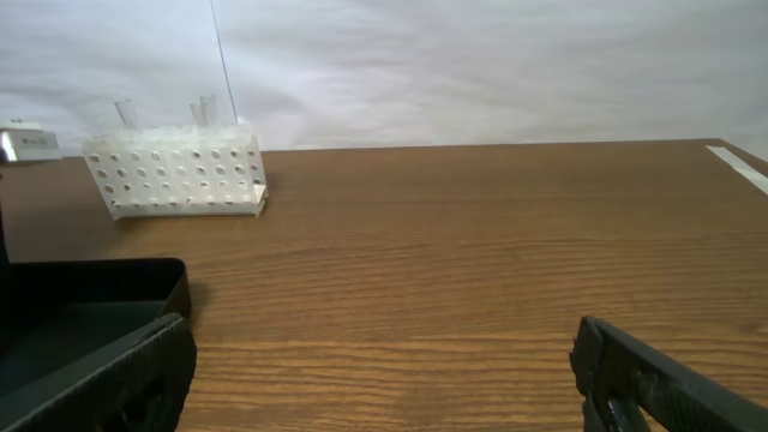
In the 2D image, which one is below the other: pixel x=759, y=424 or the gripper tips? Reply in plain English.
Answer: In the 2D image, pixel x=759, y=424 is below the gripper tips.
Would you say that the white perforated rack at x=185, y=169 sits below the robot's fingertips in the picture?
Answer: No.
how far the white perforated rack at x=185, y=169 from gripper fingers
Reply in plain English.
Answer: The gap between the jaw tips and the white perforated rack is about 0.413 m.
